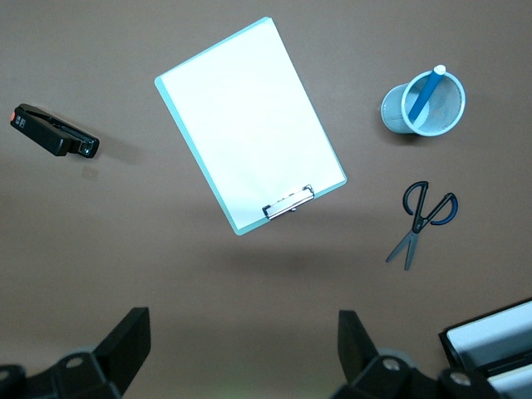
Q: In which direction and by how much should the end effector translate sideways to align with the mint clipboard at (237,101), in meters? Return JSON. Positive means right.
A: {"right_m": -0.038}
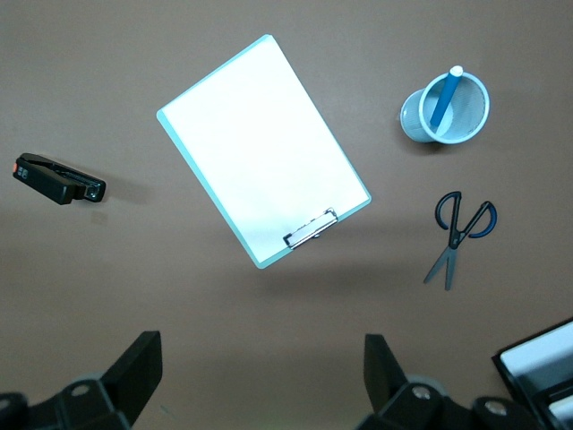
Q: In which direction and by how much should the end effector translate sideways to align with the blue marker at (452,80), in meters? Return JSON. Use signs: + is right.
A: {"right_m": 0.216}
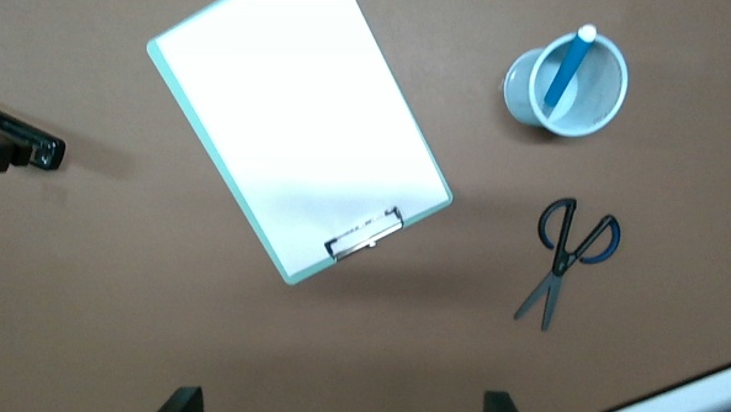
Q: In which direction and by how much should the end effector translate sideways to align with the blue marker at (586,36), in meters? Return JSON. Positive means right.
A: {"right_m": 0.188}
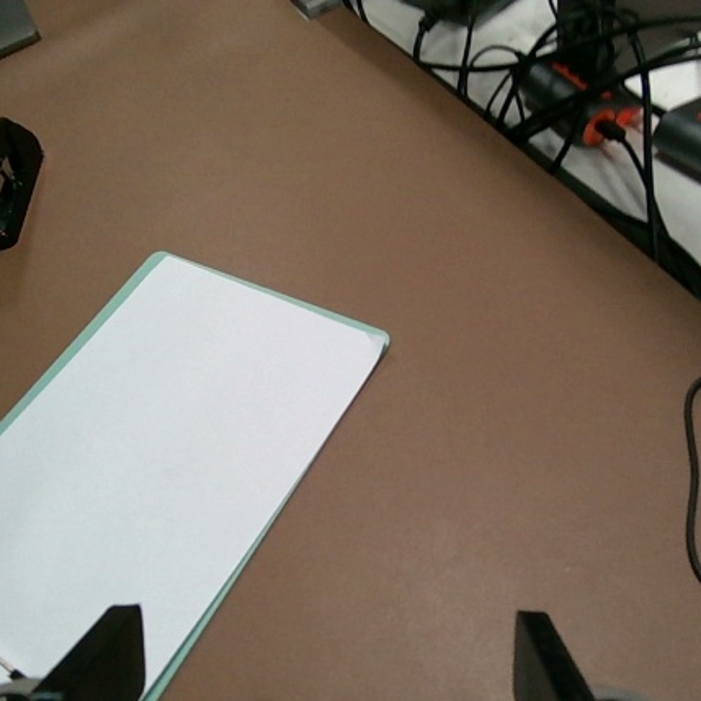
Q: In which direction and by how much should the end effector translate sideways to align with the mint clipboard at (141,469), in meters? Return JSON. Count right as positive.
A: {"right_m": -0.136}
